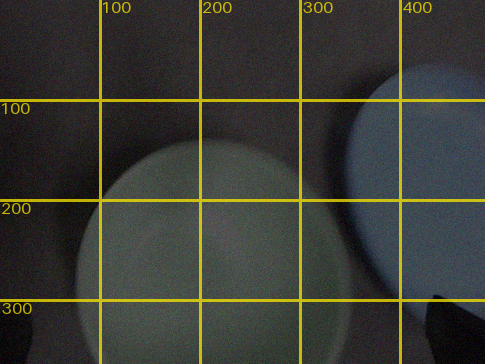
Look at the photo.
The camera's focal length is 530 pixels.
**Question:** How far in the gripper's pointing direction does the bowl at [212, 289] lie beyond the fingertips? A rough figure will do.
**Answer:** Approx. 16cm.

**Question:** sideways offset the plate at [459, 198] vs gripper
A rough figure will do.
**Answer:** Right: 17cm.

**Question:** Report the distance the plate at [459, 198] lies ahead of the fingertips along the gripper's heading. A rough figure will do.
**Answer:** Approx. 27cm.

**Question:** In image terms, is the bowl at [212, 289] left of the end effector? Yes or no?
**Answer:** Yes.

